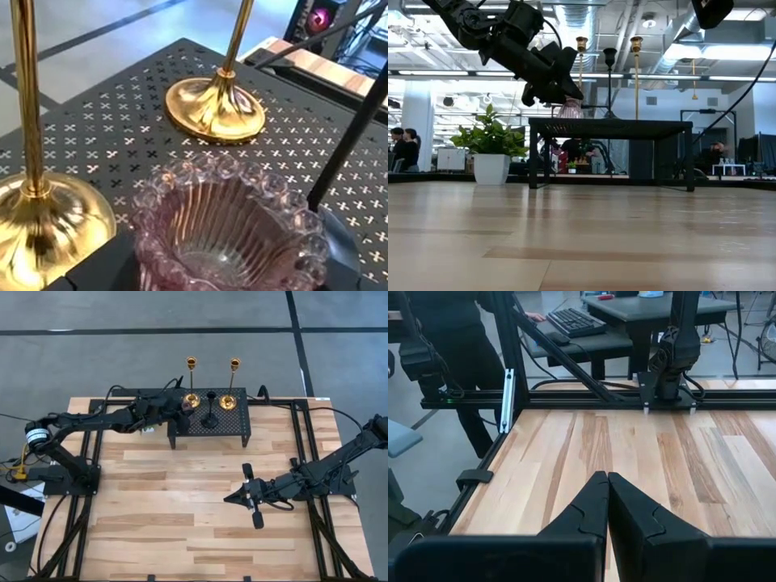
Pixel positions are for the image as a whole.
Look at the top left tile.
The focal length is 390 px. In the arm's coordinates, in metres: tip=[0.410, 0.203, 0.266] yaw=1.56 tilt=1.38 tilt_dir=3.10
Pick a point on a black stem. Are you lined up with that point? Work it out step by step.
Black stem: pixel (379, 93)
Spot straight below the gripper: (201, 248)
Gap right in the image: about 0.055 m
Gap up in the image: about 0.038 m
Image right, in the arm's axes = (cos(yaw), sin(yaw)) = (cos(1.56), sin(1.56)) = (0.011, 1.000)
Image up, in the arm's axes = (-sin(yaw), cos(yaw)) = (-1.000, 0.011)
Move = gap right * image right + gap up * image up = 0.055 * (0.011, 1.000) + 0.038 * (-1.000, 0.011) = (-0.037, 0.055) m
New position = tip + move = (0.410, 0.203) + (-0.037, 0.055) = (0.373, 0.258) m
Distance to move = sqrt((-0.037)^2 + 0.055^2) = 0.066 m
Lined up (within 0.02 m)? 0.066 >= 0.02, so no
